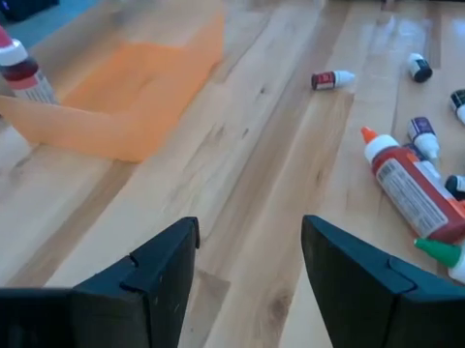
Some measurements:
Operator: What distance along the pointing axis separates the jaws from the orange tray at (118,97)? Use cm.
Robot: 30.9cm
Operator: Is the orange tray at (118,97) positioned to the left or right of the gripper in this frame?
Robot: Left
